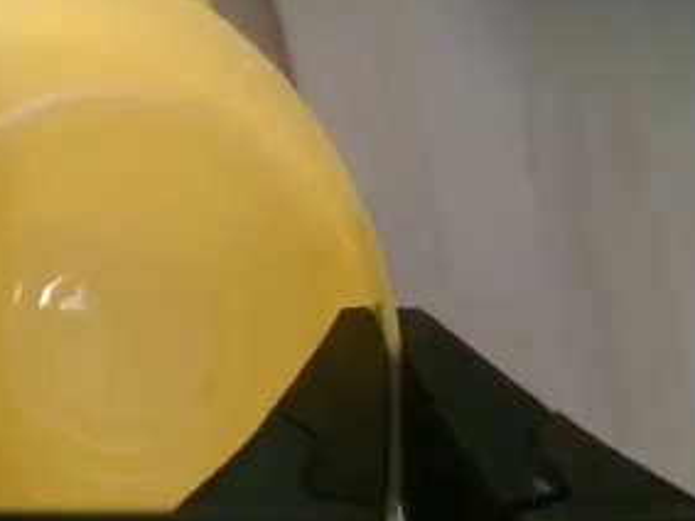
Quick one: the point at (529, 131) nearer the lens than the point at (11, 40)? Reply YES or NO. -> NO
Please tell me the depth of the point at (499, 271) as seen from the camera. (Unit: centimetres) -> Looking through the camera, the point at (499, 271) is about 25 centimeters away.
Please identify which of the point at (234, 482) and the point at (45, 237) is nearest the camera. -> Measured from the camera, the closer of the point at (234, 482) and the point at (45, 237) is the point at (234, 482).
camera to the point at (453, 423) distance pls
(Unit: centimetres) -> The point at (453, 423) has a depth from the camera of 7 centimeters.
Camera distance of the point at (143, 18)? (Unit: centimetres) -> The point at (143, 18) appears at a camera distance of 12 centimeters.
